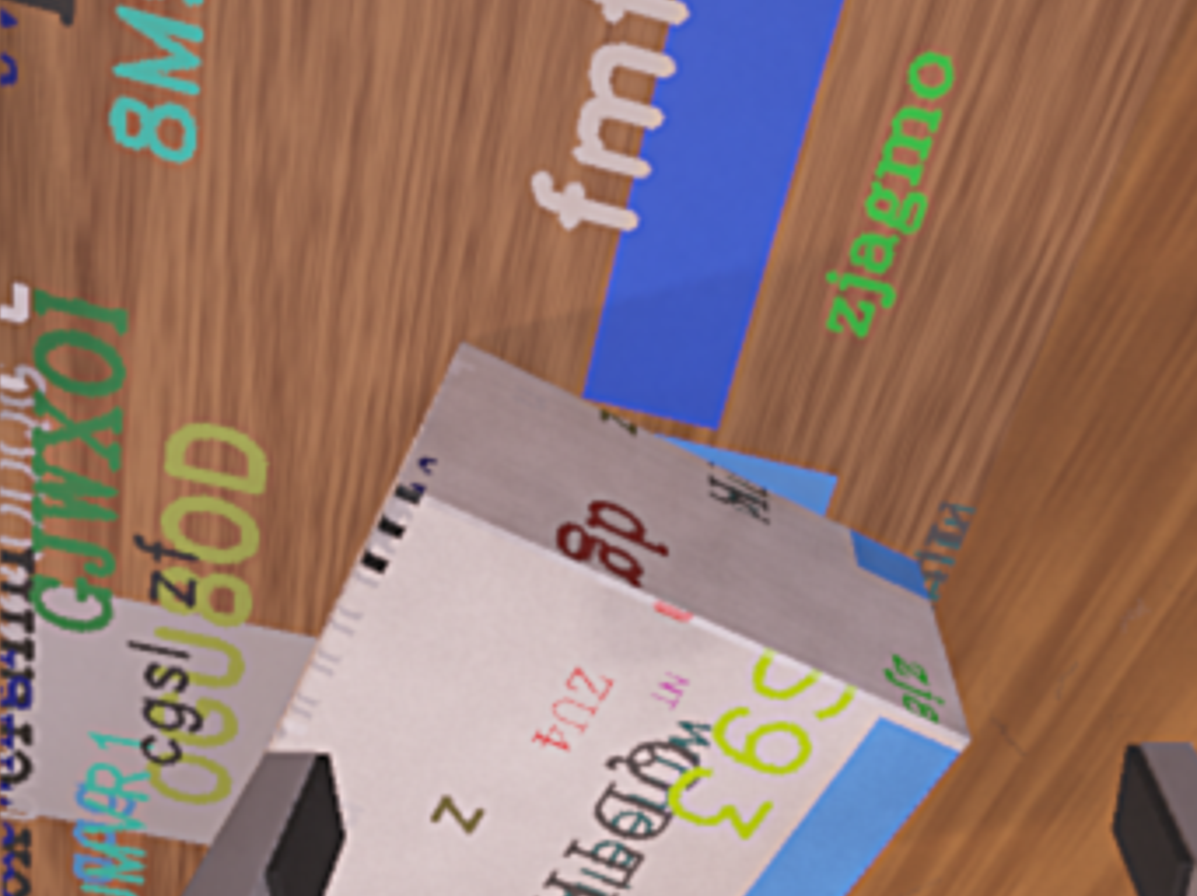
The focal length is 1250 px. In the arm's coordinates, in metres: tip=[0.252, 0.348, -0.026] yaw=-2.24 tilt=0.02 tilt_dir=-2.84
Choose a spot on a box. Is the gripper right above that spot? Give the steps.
Box: at (607, 733)
Going straight down, the gripper lands at: (725, 672)
Gap right in the picture ~ -0.016 m
Gap up in the picture ~ -0.010 m
Picture right, in the arm's axes = (cos(yaw), sin(yaw)) = (cos(-2.24), sin(-2.24)) = (-0.620, -0.784)
Picture up, in the arm's axes = (-sin(yaw), cos(yaw)) = (0.784, -0.620)
Move = gap right * picture right + gap up * picture up = -0.016 * (-0.620, -0.784) + (-0.010) * (0.784, -0.620) = (0.002, 0.019) m
Goal = tip + move = (0.252, 0.348) + (0.002, 0.019) = (0.254, 0.367) m
Distance to move = sqrt(0.002**2 + 0.019**2) = 0.019 m
Lined up (within 0.02 m)? 0.019 < 0.02, so yes
